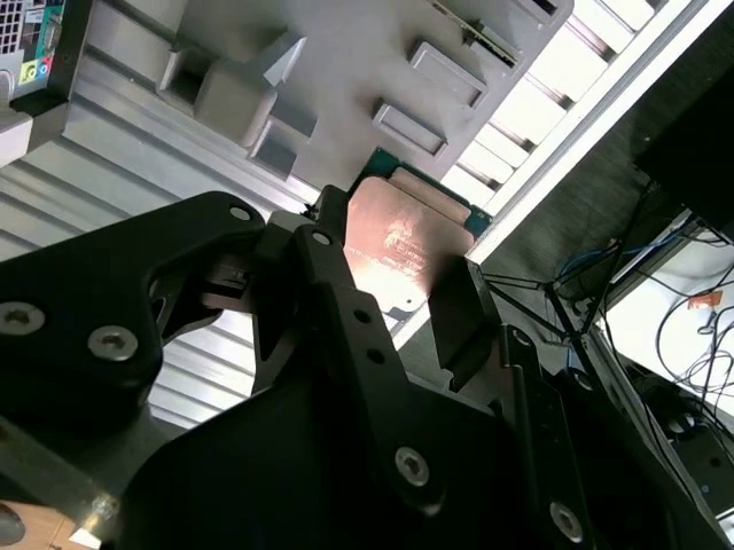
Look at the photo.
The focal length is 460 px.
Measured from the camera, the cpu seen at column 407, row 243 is 14.6 cm away.
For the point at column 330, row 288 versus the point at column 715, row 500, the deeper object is the point at column 715, row 500.
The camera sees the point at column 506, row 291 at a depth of 142.2 cm.
